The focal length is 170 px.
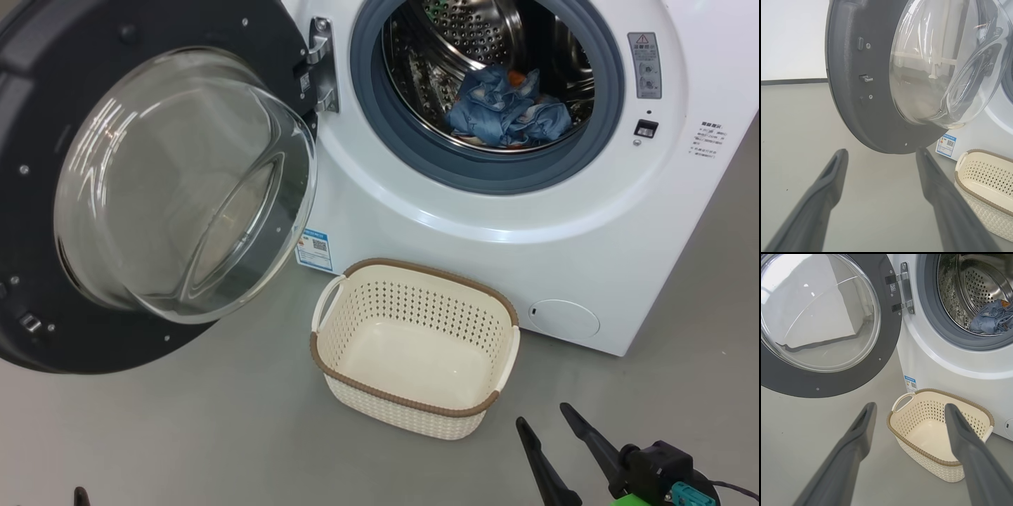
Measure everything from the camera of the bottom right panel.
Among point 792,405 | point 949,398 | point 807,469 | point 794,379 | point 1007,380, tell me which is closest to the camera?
point 1007,380

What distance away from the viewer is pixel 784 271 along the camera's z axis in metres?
0.352

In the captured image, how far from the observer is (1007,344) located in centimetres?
35.8

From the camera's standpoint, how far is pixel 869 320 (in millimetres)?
460

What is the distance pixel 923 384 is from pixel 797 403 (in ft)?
2.405

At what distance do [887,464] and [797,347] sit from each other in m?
0.418

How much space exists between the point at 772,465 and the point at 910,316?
0.752m

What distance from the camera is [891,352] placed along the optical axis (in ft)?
1.765

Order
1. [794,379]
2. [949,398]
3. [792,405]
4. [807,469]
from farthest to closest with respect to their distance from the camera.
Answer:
[792,405] > [807,469] > [949,398] > [794,379]

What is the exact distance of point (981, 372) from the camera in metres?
0.441

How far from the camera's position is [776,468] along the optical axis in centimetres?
67.4

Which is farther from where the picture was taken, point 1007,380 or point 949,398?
point 949,398

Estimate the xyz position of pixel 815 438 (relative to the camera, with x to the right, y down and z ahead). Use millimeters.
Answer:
(-296, 244, 742)

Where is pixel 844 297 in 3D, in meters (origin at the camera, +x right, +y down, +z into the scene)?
(-0.099, -0.193, 0.412)

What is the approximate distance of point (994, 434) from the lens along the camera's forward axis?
51.1 centimetres

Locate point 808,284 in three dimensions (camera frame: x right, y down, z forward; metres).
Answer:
(-0.165, -0.203, 0.375)

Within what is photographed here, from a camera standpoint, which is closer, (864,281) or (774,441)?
(864,281)

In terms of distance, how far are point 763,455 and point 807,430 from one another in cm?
19.2

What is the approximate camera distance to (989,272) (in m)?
0.564

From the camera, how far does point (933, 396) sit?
585 mm

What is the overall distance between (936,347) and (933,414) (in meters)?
0.250

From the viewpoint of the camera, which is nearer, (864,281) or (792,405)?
(864,281)

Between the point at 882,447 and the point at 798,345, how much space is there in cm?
41.2
